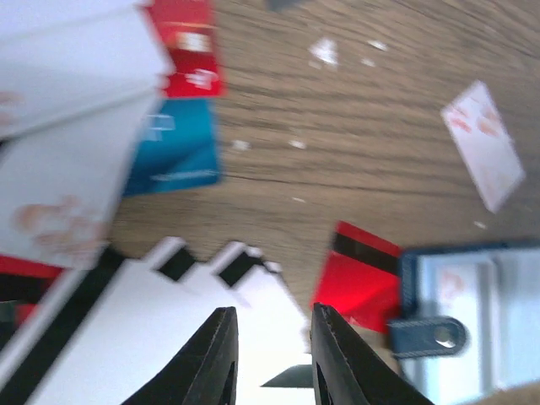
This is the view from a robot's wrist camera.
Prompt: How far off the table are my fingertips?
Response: ~72 mm.

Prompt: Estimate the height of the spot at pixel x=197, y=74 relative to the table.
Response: ~0 mm.

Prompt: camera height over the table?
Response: ~160 mm.

